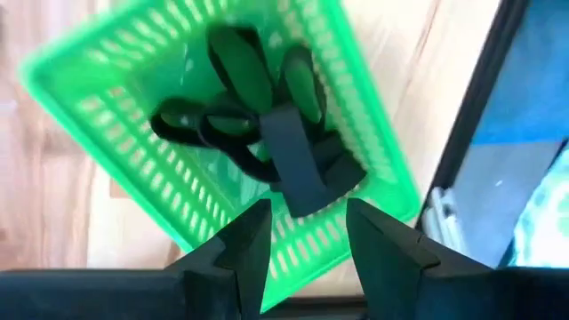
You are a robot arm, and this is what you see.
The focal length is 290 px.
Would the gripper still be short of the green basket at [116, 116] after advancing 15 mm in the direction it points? yes
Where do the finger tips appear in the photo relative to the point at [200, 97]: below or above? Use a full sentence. The finger tips appear below the point at [200, 97] in the photo.
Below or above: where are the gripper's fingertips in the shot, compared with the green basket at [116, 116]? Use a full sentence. In the shot, the gripper's fingertips are below the green basket at [116, 116].
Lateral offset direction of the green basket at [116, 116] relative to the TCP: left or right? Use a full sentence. In the photo, the green basket at [116, 116] is found to the left of the gripper.
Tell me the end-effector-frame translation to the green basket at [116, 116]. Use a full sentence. The hand-frame displacement from the fingertips to the green basket at [116, 116] is 87 mm to the left, 30 mm up and 32 mm forward.
